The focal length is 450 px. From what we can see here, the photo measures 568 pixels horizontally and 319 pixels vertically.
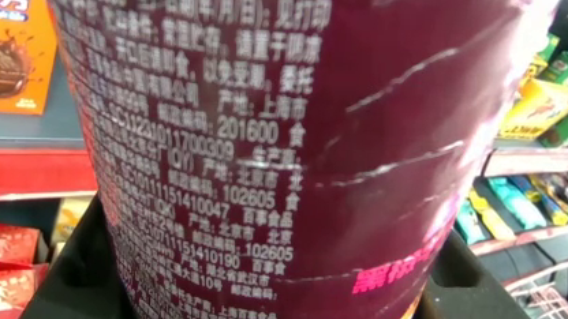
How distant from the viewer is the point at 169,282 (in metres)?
0.065

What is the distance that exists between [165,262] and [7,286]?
0.535 meters

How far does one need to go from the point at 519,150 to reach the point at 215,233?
0.866m

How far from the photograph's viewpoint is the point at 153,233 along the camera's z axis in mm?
61

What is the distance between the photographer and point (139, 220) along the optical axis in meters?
0.061

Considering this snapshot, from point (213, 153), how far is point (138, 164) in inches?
0.45

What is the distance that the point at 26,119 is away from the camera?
1.081 feet

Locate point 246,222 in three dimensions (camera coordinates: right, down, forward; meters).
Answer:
(-0.005, 0.008, 0.055)

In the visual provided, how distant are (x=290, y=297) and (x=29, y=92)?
32.9 centimetres

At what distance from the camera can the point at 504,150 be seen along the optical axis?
79.2cm

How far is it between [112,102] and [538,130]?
3.195 feet

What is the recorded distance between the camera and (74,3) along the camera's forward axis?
1.80 inches

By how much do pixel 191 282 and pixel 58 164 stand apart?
31.3 centimetres

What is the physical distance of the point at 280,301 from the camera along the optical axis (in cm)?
6.4

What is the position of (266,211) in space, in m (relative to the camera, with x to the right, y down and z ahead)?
(-0.002, 0.006, 0.054)

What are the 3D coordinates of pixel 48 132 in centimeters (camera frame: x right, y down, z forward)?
(-18.8, -2.1, 33.3)

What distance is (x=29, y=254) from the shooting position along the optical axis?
20.08 inches

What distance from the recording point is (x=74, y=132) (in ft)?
1.135
